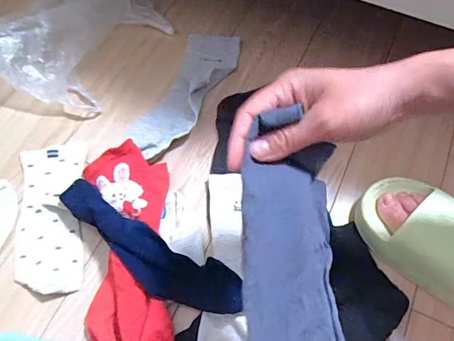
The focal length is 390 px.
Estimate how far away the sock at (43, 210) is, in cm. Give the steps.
Opposite edges: (51, 146), (47, 294)
Actual size ≈ 18.7 cm
Apparent size = √((51 - 47)² + (294 - 146)²) = 148 px
Distance = focal length · actual size / apparent size = 390 · 18.7 / 148 = 49.3 cm
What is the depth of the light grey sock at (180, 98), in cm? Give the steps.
Opposite edges: (223, 36), (145, 159)
Actual size ≈ 21.6 cm
Apparent size = √((223 - 145)² + (159 - 36)²) = 146 px
Distance = focal length · actual size / apparent size = 390 · 21.6 / 146 = 57.7 cm
